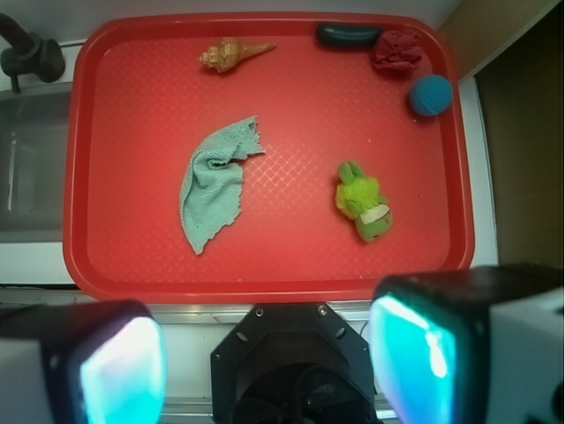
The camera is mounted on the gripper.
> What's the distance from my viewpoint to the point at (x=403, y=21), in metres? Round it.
about 0.29 metres
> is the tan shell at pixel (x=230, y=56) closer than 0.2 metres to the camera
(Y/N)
N
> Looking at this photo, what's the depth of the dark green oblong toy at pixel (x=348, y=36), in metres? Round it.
about 0.29 metres
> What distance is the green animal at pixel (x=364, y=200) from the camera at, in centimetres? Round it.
about 26 centimetres
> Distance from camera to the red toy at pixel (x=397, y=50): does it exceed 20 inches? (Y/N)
N
